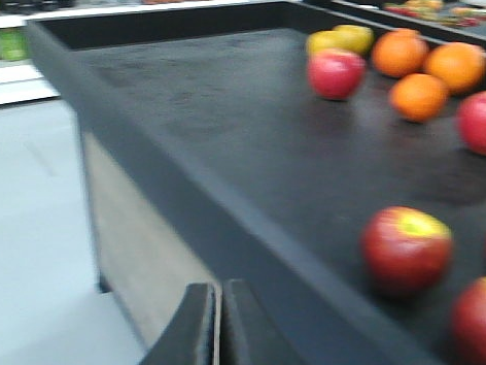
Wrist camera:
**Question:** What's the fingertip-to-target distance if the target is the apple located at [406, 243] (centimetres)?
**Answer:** around 37.2 centimeters

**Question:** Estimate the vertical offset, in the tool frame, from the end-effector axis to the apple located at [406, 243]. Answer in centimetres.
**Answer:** down: 13.3 centimeters

